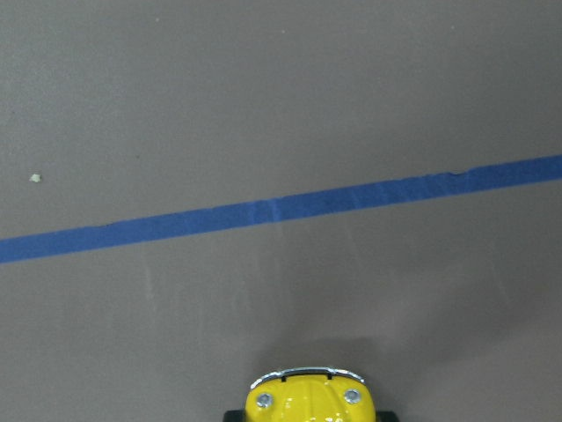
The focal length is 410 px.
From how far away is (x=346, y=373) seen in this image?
5.98 inches

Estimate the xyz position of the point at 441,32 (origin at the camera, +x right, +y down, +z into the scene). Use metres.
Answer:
(0.072, -0.080, 0.182)

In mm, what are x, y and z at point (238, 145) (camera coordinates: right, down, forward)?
(-18, -28, 179)

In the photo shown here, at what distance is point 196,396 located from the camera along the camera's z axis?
167mm

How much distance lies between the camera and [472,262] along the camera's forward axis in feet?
0.557

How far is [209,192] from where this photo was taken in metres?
0.177

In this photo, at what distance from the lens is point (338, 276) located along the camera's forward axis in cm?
17.1

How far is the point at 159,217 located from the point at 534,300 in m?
0.160

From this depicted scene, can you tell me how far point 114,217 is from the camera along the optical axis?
17.7 cm

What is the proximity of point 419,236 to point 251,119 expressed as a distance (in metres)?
0.088

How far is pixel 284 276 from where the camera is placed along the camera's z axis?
0.172 meters

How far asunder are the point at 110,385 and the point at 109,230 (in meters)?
0.064

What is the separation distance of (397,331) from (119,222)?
0.413 ft

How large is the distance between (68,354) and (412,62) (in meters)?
0.194

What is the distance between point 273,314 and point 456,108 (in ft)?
0.389

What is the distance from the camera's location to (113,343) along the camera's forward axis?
0.171m

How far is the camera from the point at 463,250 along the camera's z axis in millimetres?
171

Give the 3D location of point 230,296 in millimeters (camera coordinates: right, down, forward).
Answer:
(-21, 36, 171)
